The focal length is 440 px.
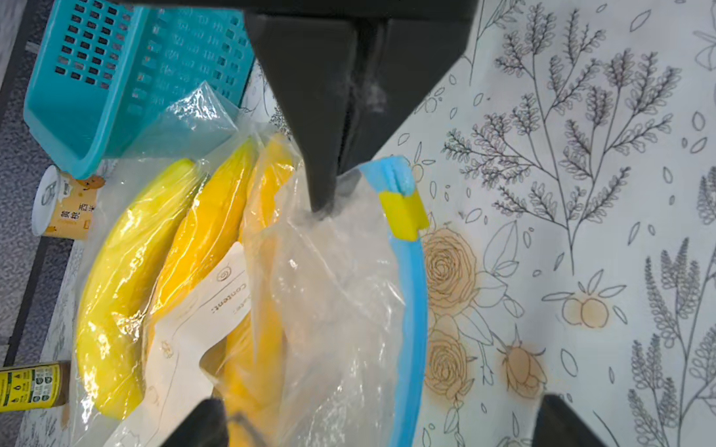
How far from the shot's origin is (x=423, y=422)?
226 millimetres

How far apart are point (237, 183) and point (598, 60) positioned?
20.2 cm

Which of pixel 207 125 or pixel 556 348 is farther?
pixel 207 125

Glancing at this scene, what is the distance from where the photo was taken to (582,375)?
0.587 ft

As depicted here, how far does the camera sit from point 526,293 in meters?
0.197

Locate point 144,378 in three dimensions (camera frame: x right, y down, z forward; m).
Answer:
(-0.122, 0.081, 0.271)

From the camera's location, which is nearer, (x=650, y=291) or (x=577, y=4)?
(x=650, y=291)

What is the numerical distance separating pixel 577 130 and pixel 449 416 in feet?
0.444

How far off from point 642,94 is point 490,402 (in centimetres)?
13.9

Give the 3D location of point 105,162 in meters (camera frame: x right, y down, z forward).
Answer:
(-0.168, -0.040, 0.300)

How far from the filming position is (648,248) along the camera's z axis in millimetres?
167

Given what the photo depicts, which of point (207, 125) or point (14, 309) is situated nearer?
point (207, 125)

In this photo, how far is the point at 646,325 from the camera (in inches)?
6.54

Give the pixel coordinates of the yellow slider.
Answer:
[403, 213]

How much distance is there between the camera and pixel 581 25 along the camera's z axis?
0.190 m

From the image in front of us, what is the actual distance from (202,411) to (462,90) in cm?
18.8

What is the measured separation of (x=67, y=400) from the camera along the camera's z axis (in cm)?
52.3

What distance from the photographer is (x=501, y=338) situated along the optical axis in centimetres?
20.3
